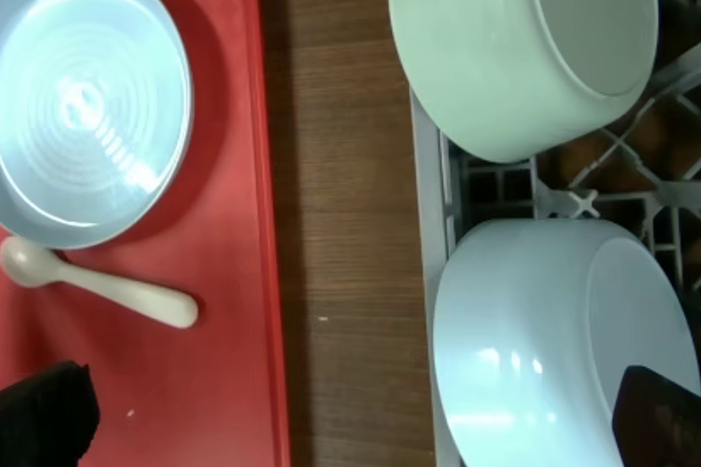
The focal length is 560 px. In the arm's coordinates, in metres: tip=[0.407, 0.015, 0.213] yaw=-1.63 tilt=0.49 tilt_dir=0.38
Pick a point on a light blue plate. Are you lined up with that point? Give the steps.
Light blue plate: at (72, 77)
Going straight down, the gripper lands at: (419, 283)
Error right in the picture: about -0.242 m
Error up in the picture: about 0.111 m
Picture right, in the arm's axes = (cos(yaw), sin(yaw)) = (cos(-1.63), sin(-1.63)) = (-0.059, -0.998)
Picture up, in the arm's axes = (-sin(yaw), cos(yaw)) = (0.998, -0.059)
Move = error right * picture right + error up * picture up = -0.242 * (-0.059, -0.998) + 0.111 * (0.998, -0.059) = (0.125, 0.235) m
Target = tip + move = (0.407, 0.015) + (0.125, 0.235) = (0.532, 0.250) m
Length of the move = sqrt(0.125^2 + 0.235^2) = 0.266 m
Lined up (within 0.02 m)? 0.266 >= 0.02, so no
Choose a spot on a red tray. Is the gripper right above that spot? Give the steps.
Red tray: at (190, 384)
Going straight down, the gripper lands at: (419, 283)
Error right in the picture: about -0.155 m
Error up in the picture: about -0.086 m
Picture right, in the arm's axes = (cos(yaw), sin(yaw)) = (cos(-1.63), sin(-1.63)) = (-0.059, -0.998)
Picture up, in the arm's axes = (-sin(yaw), cos(yaw)) = (0.998, -0.059)
Move = error right * picture right + error up * picture up = -0.155 * (-0.059, -0.998) + (-0.086) * (0.998, -0.059) = (-0.077, 0.160) m
Target = tip + move = (0.407, 0.015) + (-0.077, 0.160) = (0.330, 0.175) m
Length of the move = sqrt((-0.077)^2 + 0.160^2) = 0.178 m
Lined up (within 0.02 m)? 0.178 >= 0.02, so no
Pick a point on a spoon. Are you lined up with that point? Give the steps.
Spoon: at (34, 266)
Going straight down, the gripper lands at: (419, 283)
Error right in the picture: about -0.267 m
Error up in the picture: about -0.016 m, after correcting for the viewing angle (in raw pixels, the point is above the landing spot)
Picture right, in the arm's axes = (cos(yaw), sin(yaw)) = (cos(-1.63), sin(-1.63)) = (-0.059, -0.998)
Picture up, in the arm's axes = (-sin(yaw), cos(yaw)) = (0.998, -0.059)
Move = error right * picture right + error up * picture up = -0.267 * (-0.059, -0.998) + (-0.016) * (0.998, -0.059) = (0.000, 0.267) m
Target = tip + move = (0.407, 0.015) + (0.000, 0.267) = (0.407, 0.282) m
Length of the move = sqrt(0.000^2 + 0.267^2) = 0.267 m
Lined up (within 0.02 m)? 0.267 >= 0.02, so no
